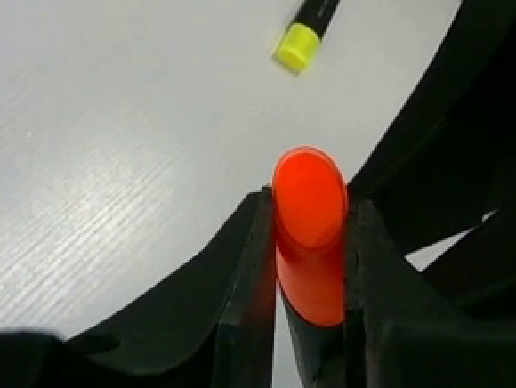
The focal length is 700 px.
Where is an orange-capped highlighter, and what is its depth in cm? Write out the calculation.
Position in the image: (310, 196)
Edge pixels: (310, 148), (310, 323)
Size in pixels = 323 - 148 = 175 px
Actual size ~ 3.6 cm
Depth = focal length * actual size / size in pixels = 700 * 3.6 / 175 = 14.4 cm
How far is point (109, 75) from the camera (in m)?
0.46
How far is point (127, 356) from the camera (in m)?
0.07
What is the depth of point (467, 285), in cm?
15.0
